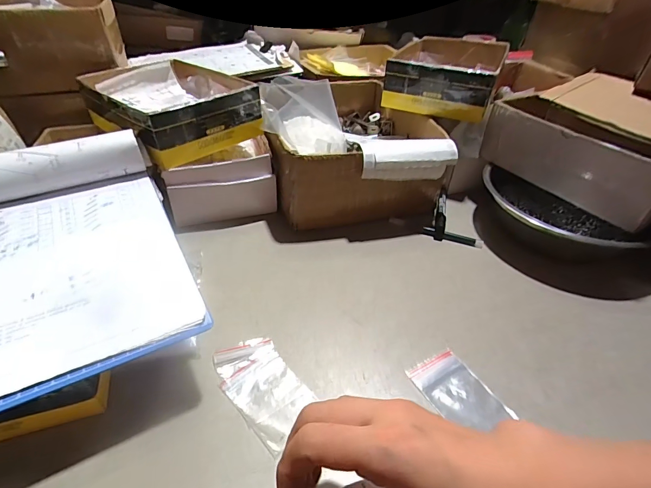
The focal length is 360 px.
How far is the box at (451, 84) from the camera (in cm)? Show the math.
Endpoints: (383, 78), (498, 78)
True span ≈ 22.5 cm
Apparent span = 498 − 383 = 115 px
Distance from the camera = focal length × true span ÷ apparent span = 360 × 22.5 ÷ 115 = 70.4 cm
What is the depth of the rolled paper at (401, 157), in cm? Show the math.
Endpoints: (348, 143), (457, 148)
True span ≈ 15.7 cm
Apparent span = √((457 − 348)² + (148 − 143)²) = 109 px
Distance from the camera = focal length × true span ÷ apparent span = 360 × 15.7 ÷ 109 = 51.9 cm
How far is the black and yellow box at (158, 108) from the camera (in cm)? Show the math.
Endpoints: (91, 121), (260, 94)
True span ≈ 27.2 cm
Apparent span = √((260 − 91)² + (121 − 94)²) = 171 px
Distance from the camera = focal length × true span ÷ apparent span = 360 × 27.2 ÷ 171 = 57.3 cm
